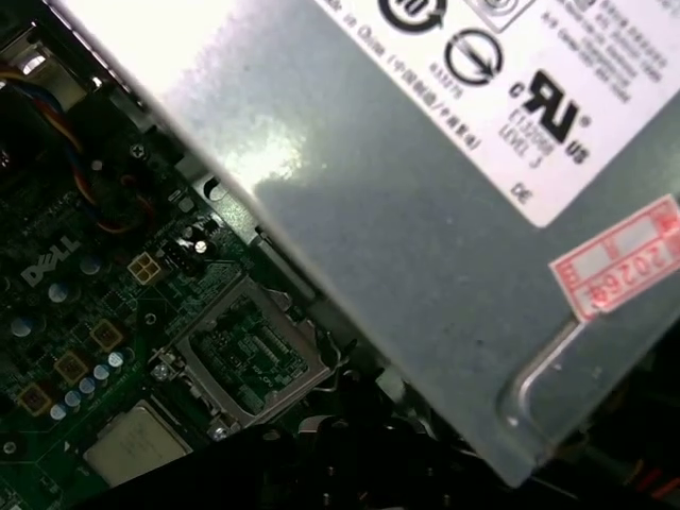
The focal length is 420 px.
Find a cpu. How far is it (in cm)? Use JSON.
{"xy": [133, 441], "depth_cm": 16.7}
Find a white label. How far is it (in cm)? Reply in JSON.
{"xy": [542, 175], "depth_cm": 4.1}
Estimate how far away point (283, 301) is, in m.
0.181
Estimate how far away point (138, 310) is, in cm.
17.6
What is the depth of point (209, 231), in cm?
17.9
